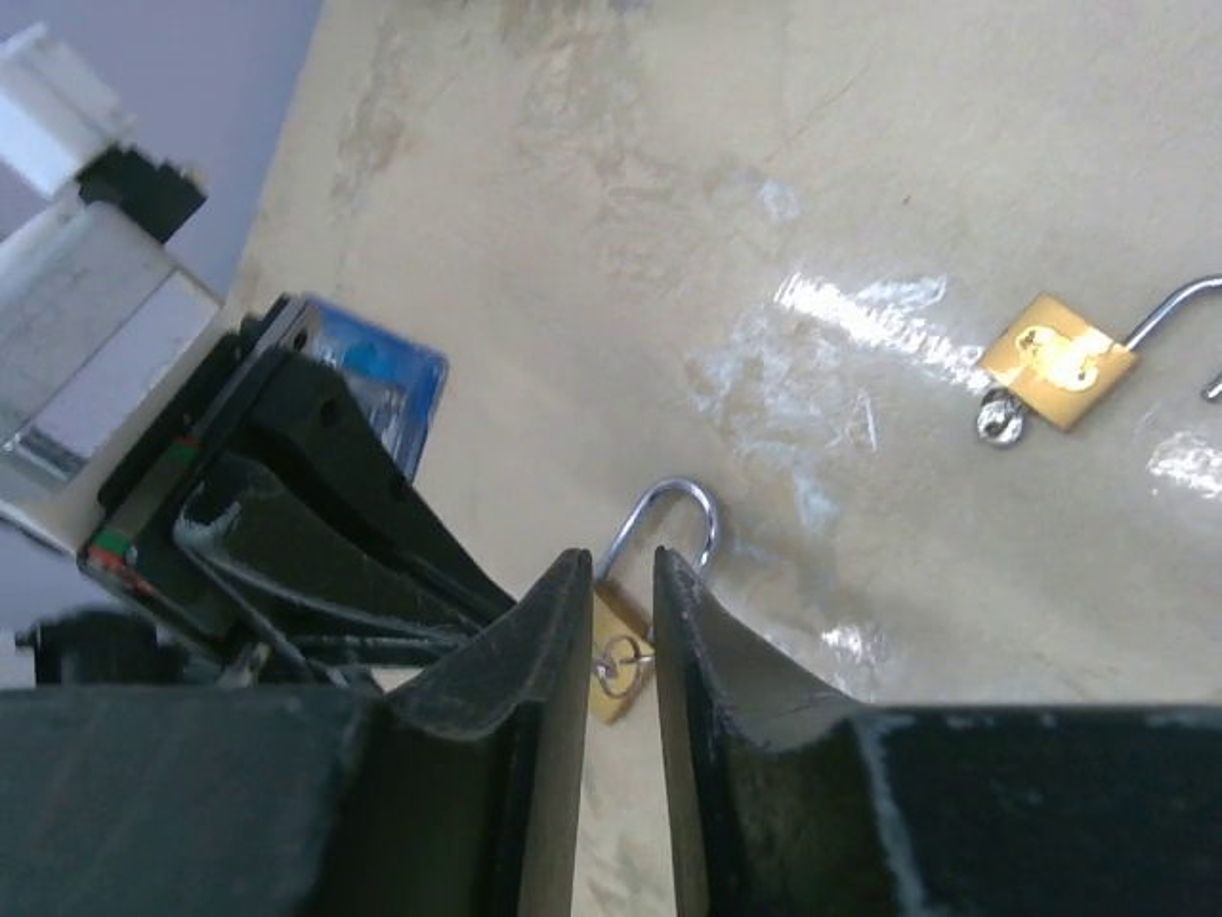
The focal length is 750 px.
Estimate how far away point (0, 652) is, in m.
0.413
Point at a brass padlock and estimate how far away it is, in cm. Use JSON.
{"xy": [1054, 363], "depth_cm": 24.1}
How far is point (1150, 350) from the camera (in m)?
0.234
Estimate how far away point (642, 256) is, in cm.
36.7
